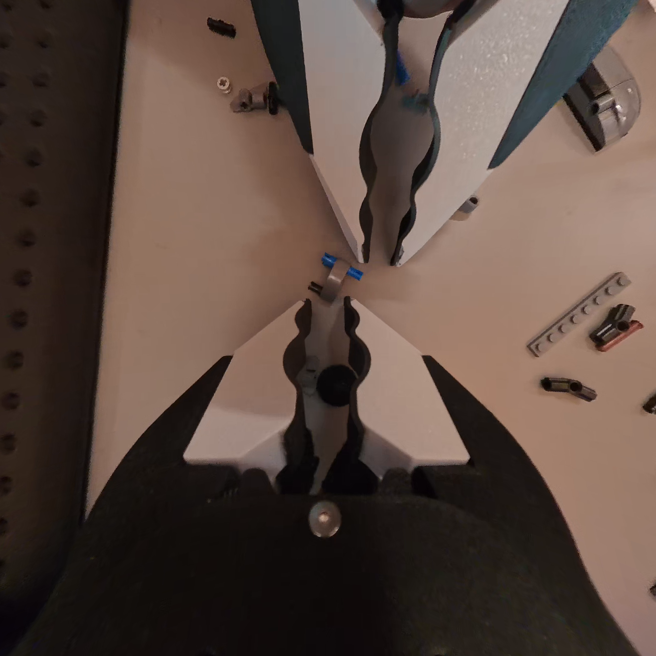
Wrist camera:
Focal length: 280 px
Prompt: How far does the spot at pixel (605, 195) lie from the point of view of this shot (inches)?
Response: Roughly 6.1 inches.

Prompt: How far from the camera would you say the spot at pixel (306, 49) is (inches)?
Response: Roughly 3.2 inches.

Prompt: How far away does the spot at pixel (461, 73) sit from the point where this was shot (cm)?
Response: Roughly 7.9 centimetres.

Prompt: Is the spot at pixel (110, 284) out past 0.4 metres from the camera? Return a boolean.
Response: False

